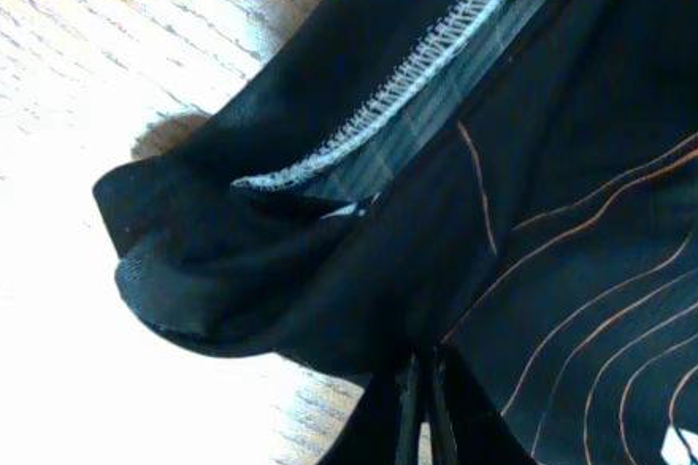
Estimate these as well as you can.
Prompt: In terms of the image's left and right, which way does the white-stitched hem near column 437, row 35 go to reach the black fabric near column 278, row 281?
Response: left

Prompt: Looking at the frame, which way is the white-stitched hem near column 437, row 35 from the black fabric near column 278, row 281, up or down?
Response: up

